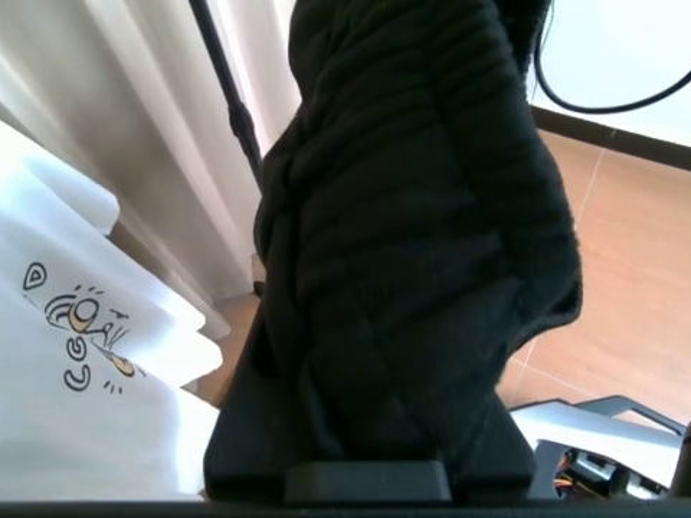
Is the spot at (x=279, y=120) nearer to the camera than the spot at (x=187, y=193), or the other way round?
spot at (x=187, y=193)

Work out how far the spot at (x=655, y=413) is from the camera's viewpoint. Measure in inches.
39.6

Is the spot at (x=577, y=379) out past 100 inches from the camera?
No

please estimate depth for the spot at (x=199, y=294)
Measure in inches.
47.6

